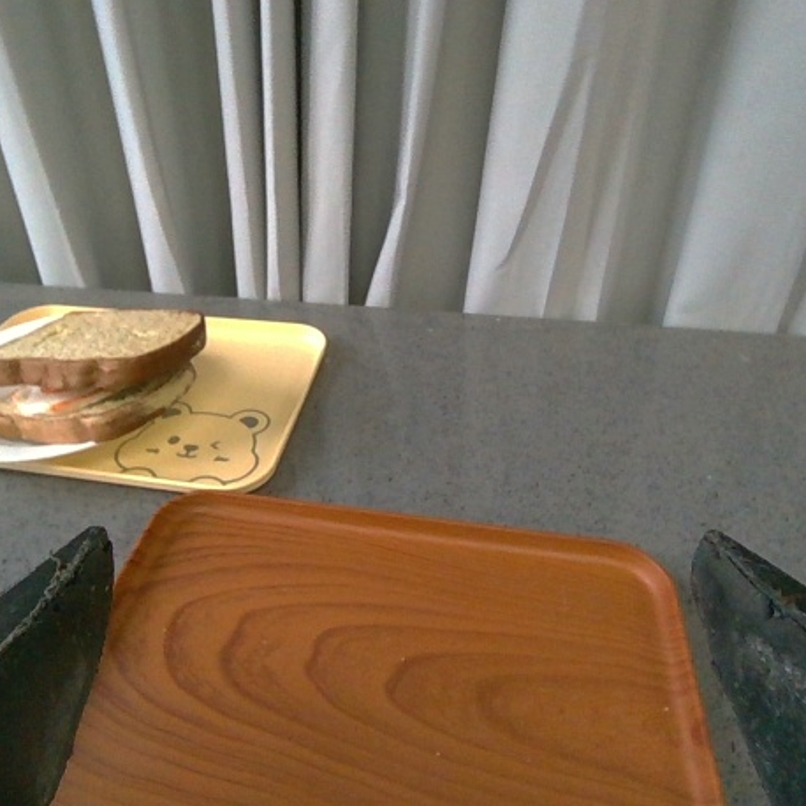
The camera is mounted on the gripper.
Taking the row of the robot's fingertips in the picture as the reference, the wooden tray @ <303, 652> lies below it.
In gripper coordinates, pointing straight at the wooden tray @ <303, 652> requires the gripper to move down.
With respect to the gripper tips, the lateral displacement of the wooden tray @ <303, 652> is 3 centimeters to the left.
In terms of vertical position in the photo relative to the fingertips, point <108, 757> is further down.
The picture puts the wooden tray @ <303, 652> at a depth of 36 centimeters.
